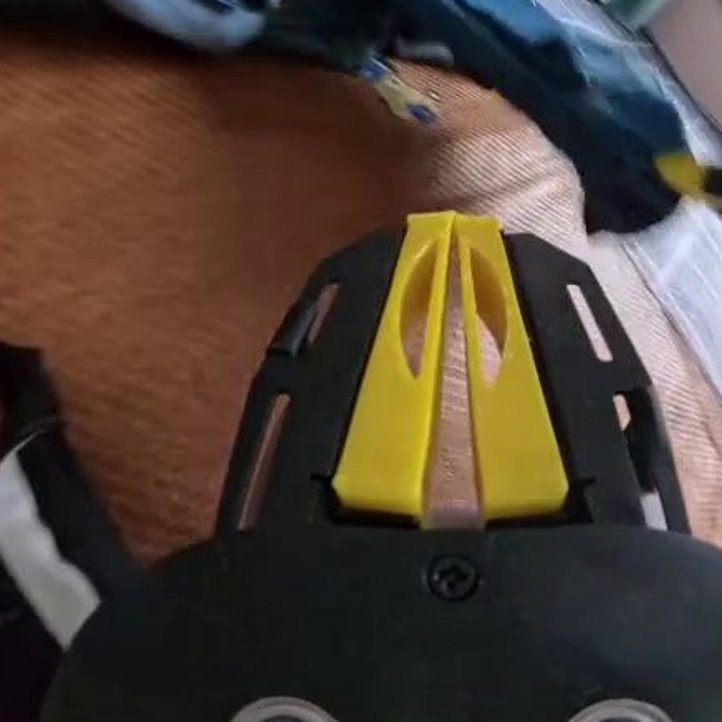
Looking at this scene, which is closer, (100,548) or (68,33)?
(100,548)

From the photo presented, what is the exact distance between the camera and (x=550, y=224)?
92.1 cm

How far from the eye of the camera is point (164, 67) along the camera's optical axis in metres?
0.54

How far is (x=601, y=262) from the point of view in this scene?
38.08 inches

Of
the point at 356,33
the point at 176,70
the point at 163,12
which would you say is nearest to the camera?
the point at 163,12

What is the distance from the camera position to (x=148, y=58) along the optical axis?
20.86 inches

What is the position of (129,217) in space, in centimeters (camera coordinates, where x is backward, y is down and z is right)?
(-47.8, -14.1, -26.3)

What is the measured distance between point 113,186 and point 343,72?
0.50 m

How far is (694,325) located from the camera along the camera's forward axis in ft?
3.75

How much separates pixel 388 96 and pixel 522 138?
39.2 centimetres

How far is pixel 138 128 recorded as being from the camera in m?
0.50

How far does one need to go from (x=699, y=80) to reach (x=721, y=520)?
3802 mm

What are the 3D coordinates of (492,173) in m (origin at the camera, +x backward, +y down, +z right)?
(-0.868, -0.380, 0.266)

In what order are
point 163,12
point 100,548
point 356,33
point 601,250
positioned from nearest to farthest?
point 100,548 < point 163,12 < point 356,33 < point 601,250

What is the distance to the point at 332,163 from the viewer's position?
0.65 m

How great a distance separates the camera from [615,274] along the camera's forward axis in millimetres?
992

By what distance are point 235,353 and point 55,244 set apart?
0.735 ft

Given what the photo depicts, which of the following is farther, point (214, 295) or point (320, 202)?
point (320, 202)

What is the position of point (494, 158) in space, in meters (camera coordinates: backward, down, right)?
(-0.888, -0.424, 0.278)

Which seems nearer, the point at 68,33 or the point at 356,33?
the point at 68,33

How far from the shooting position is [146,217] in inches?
19.20

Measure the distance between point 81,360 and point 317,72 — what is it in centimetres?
60.3

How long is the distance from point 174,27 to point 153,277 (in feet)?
1.02
